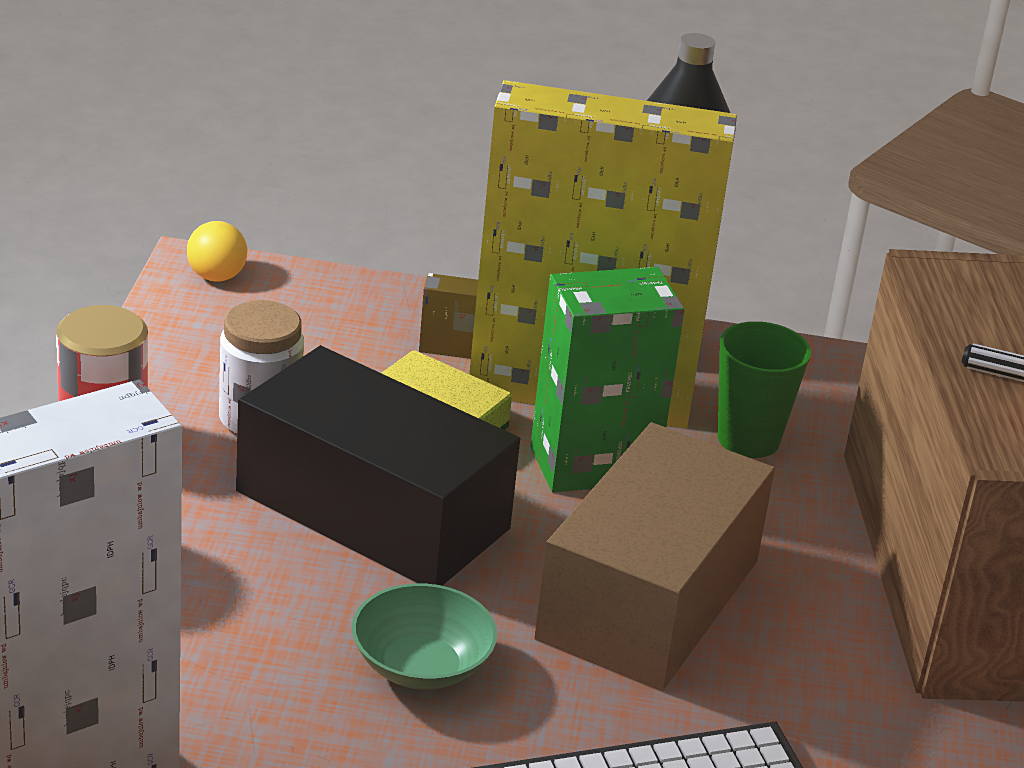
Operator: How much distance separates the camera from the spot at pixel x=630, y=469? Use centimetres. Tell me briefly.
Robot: The camera sees the spot at pixel x=630, y=469 at a depth of 177 cm.
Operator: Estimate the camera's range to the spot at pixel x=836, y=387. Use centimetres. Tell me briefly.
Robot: Along the camera's viewing axis, the spot at pixel x=836, y=387 is 208 cm out.
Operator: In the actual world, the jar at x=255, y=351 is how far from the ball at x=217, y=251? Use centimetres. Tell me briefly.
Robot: The 3D distance between the jar at x=255, y=351 and the ball at x=217, y=251 comes to 25 cm.
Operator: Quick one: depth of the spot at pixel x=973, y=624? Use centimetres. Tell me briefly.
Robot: Relative to the camera, the spot at pixel x=973, y=624 sits at a depth of 169 cm.
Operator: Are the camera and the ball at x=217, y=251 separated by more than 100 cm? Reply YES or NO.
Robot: YES
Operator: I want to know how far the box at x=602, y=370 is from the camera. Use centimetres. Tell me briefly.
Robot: The box at x=602, y=370 is at a depth of 184 cm.
